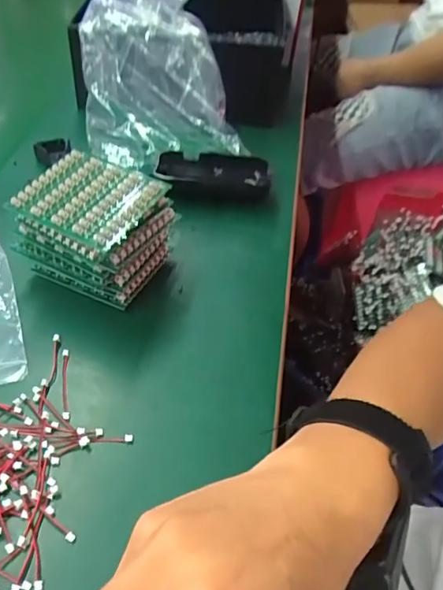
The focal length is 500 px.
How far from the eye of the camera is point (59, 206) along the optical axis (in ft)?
1.172

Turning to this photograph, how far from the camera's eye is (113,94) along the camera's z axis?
21.95 inches

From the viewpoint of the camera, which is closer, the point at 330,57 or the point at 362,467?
the point at 362,467

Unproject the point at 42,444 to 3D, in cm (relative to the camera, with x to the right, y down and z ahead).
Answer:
(-11.1, 9.3, 29.7)

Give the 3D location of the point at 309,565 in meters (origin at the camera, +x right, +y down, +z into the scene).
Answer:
(0.031, 0.095, 0.167)

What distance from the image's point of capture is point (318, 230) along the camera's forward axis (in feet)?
5.169

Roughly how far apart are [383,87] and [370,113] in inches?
2.43

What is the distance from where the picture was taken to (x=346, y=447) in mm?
221

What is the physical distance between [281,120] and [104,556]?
880 mm

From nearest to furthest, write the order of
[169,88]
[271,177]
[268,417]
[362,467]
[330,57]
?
1. [362,467]
2. [268,417]
3. [271,177]
4. [169,88]
5. [330,57]

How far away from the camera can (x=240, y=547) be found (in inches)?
6.13

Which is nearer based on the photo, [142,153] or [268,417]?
[268,417]

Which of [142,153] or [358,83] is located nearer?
[142,153]

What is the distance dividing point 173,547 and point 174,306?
0.873ft

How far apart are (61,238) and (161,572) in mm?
255

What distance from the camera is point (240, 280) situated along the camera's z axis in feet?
1.437

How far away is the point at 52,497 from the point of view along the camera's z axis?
275mm

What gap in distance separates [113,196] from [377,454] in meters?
0.252

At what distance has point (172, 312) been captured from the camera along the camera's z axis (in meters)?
0.403

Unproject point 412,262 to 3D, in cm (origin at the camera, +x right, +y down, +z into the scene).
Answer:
(30.4, -4.7, 84.0)

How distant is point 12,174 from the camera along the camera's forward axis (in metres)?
0.524

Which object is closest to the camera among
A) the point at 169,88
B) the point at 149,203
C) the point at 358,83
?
the point at 149,203

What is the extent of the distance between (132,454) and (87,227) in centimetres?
15.5
